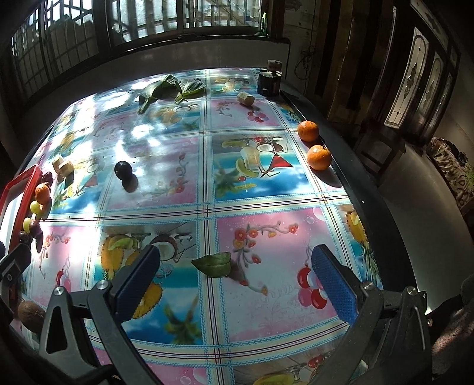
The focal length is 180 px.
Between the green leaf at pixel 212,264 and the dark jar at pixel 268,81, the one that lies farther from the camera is the dark jar.
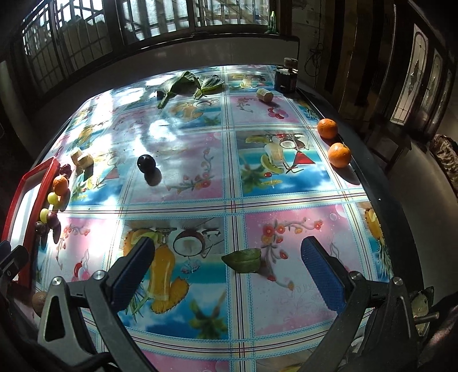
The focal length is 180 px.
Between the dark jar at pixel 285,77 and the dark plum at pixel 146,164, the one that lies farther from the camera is the dark jar.
